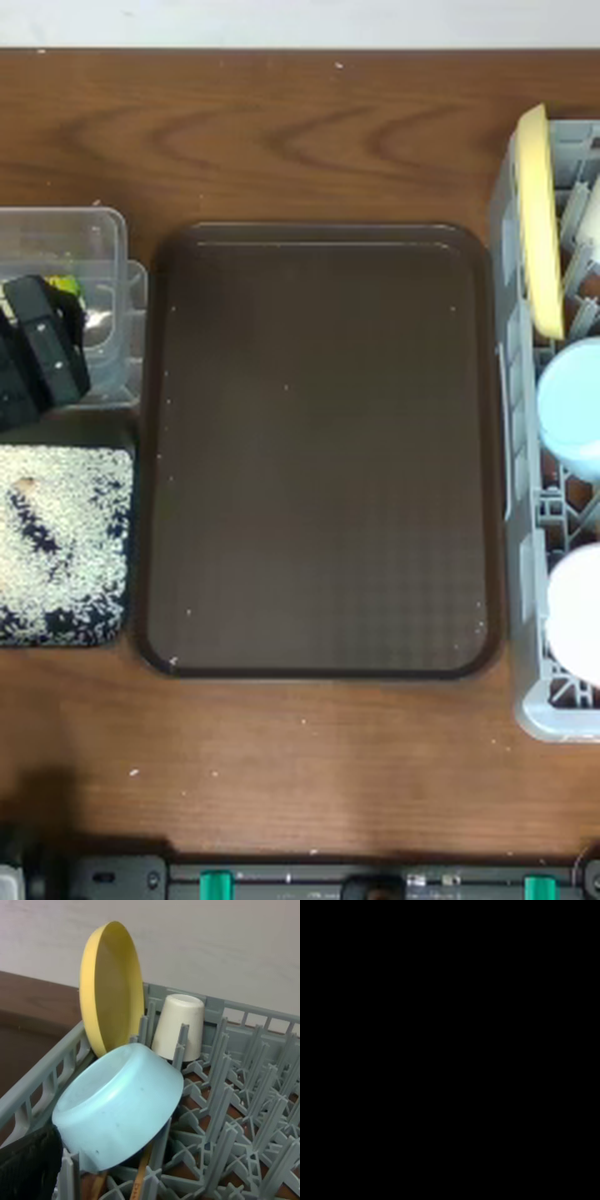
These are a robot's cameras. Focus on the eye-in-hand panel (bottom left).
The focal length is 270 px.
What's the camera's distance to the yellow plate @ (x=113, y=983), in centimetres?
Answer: Roughly 37.1 centimetres.
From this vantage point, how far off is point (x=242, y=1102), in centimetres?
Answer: Roughly 36.8 centimetres from the viewpoint.
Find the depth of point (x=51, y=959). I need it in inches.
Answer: It's 25.2 inches away.
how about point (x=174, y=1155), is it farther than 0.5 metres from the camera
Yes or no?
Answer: No
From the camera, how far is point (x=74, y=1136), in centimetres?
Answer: It's about 20.7 centimetres away.
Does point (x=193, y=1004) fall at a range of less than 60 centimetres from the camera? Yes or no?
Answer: Yes
